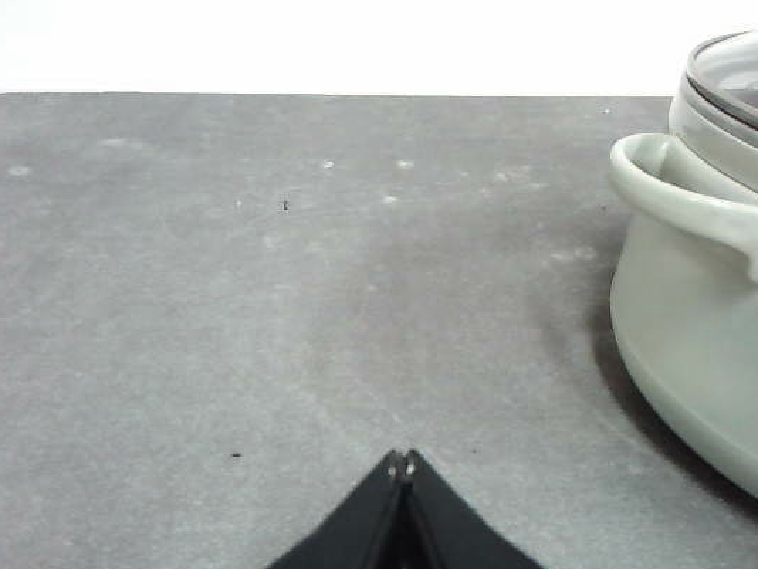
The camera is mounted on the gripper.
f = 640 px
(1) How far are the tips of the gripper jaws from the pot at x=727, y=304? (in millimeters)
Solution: About 145mm straight-line.
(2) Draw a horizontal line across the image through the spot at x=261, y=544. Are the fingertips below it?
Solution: No.
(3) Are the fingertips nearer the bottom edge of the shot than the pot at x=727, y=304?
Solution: Yes.
